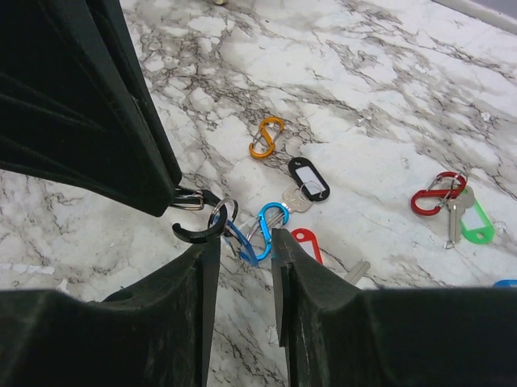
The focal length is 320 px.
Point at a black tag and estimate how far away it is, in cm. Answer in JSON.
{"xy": [309, 179], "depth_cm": 26.9}
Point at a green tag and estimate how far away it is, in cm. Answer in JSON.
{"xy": [476, 226], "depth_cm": 23.8}
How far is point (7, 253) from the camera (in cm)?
25.2
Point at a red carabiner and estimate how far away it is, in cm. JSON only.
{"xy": [436, 193], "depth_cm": 25.0}
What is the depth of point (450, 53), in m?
0.35
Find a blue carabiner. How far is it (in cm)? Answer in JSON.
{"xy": [271, 221], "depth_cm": 25.3}
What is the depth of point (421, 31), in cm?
38.2
